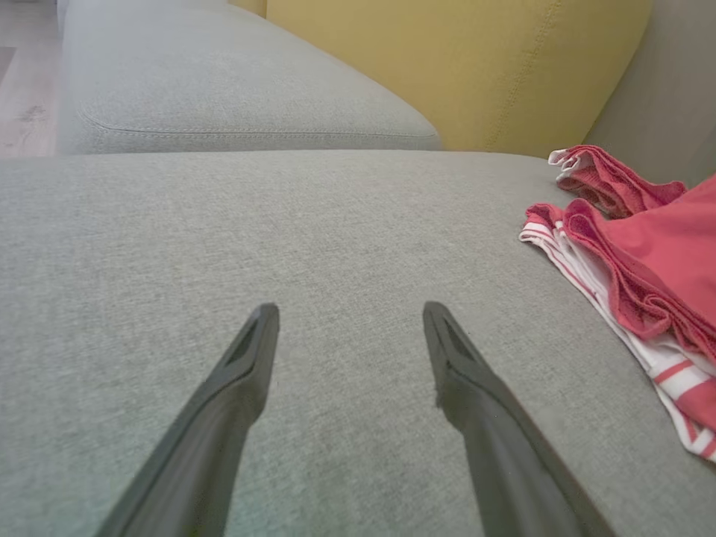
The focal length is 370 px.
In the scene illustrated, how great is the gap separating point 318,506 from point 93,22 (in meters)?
0.90

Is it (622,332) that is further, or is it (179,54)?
(179,54)

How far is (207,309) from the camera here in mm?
146

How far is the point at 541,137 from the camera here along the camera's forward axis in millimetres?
689

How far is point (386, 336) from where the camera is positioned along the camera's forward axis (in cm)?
15.8

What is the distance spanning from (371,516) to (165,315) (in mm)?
103

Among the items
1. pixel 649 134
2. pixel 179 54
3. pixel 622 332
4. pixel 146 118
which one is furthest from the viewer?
pixel 649 134

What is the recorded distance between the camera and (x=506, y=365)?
0.533ft

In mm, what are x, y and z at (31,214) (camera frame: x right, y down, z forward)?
(-162, -27, 173)

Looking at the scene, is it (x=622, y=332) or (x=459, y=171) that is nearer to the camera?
(x=622, y=332)

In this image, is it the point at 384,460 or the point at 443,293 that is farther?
the point at 443,293

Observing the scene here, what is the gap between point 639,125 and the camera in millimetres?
697

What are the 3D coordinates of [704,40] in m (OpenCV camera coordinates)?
(0.573, -0.378, 0.593)

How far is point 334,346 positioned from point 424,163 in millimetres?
265

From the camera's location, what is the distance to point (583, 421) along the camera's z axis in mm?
150

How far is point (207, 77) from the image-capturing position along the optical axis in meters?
0.48

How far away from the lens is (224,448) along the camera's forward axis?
6.6 centimetres

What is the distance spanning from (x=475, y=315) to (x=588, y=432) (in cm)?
6.8

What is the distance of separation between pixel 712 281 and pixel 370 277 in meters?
0.20

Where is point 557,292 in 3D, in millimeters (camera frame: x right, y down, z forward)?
(119, 15, 218)

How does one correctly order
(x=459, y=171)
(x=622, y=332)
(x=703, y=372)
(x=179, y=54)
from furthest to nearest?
1. (x=179, y=54)
2. (x=459, y=171)
3. (x=622, y=332)
4. (x=703, y=372)

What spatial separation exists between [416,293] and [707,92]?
76.9 centimetres

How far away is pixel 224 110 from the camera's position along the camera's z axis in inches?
17.50
